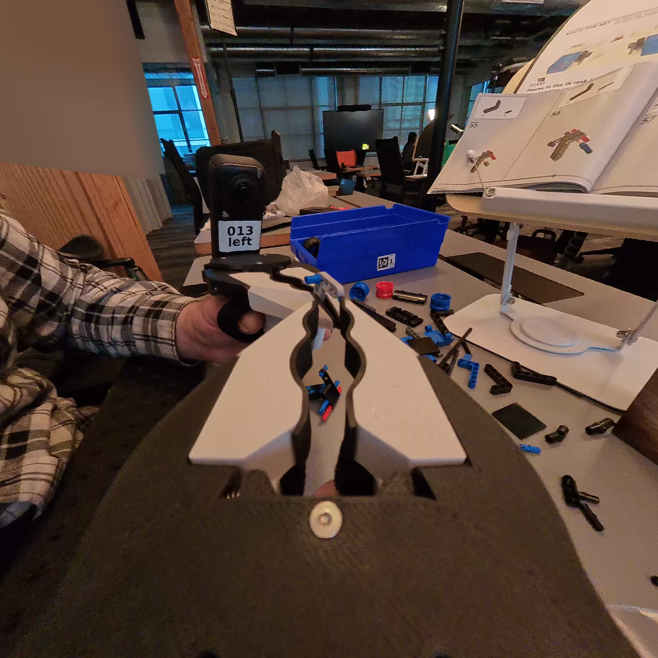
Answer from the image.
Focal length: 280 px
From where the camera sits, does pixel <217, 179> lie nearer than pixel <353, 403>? nope
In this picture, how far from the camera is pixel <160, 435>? 68mm
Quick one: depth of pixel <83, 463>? 229mm
